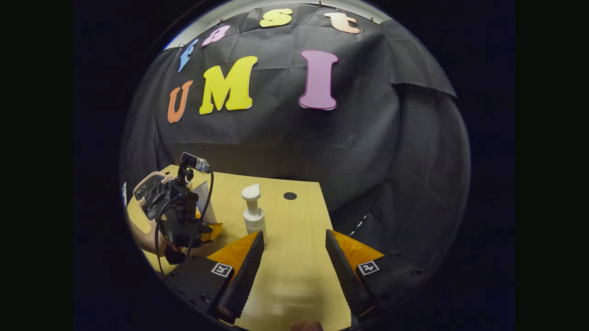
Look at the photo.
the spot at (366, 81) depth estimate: 0.499 metres
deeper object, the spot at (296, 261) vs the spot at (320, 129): The spot at (320, 129)
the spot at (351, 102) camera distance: 0.559 metres
